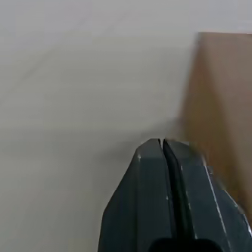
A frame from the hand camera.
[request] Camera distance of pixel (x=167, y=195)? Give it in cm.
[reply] Maybe 6.3 centimeters.
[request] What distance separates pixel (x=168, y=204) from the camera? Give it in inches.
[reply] Around 2.4 inches.
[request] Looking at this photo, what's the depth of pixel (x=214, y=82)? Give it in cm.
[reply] Approximately 11.6 centimeters.
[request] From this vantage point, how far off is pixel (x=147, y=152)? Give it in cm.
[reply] 7.5 centimeters or so.
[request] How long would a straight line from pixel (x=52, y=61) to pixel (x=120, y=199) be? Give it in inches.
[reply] My estimate is 7.5 inches.
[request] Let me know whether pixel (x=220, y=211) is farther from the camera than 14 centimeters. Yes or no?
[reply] No.
